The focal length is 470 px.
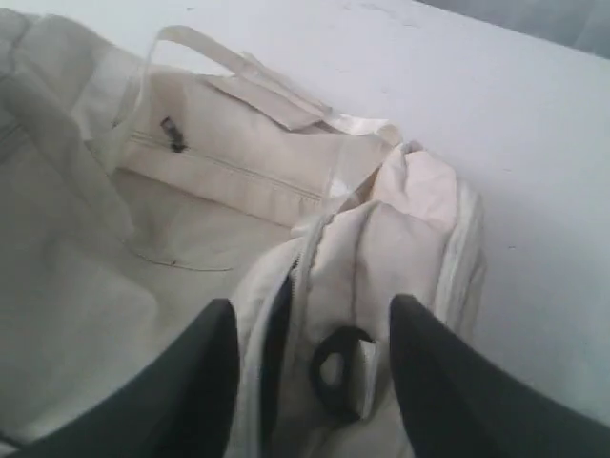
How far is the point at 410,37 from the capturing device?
488 mm

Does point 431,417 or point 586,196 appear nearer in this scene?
point 431,417

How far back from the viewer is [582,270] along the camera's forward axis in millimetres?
385

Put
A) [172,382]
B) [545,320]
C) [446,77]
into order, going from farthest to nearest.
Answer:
1. [446,77]
2. [545,320]
3. [172,382]

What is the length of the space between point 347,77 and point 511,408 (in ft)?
1.427

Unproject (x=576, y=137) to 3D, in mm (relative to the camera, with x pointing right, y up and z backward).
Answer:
(251, 65, -436)

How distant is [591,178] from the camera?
16.46 inches

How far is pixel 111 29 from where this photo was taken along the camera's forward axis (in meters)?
0.512

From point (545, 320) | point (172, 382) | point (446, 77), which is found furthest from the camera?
point (446, 77)

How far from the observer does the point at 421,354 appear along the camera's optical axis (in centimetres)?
8.9

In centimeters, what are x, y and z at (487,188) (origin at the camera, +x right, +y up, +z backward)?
(16.2, 1.8, -41.6)

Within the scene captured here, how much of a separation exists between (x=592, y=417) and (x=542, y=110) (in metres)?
0.265

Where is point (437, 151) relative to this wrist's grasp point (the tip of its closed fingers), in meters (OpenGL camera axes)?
(0.121, 0.087, -0.314)

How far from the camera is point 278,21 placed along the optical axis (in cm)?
50.7

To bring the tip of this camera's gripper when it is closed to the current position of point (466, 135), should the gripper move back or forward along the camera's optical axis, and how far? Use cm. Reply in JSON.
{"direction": "forward", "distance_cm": 32.0}

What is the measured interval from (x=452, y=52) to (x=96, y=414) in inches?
18.99

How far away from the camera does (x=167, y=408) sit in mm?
72

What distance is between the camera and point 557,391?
35.3cm

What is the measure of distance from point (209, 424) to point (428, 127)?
1.307ft

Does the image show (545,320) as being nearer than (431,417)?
No

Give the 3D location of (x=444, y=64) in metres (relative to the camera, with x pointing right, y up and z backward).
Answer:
(0.140, 0.144, -0.472)

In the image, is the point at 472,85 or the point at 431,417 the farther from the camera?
the point at 472,85

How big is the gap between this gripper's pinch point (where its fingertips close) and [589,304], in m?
0.345

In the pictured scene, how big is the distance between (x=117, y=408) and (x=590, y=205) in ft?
1.418

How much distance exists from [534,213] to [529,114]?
0.331 ft

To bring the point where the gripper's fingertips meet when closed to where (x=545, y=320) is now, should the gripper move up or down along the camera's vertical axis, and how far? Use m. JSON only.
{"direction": "down", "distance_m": 0.053}

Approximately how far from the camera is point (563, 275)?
1.258 feet
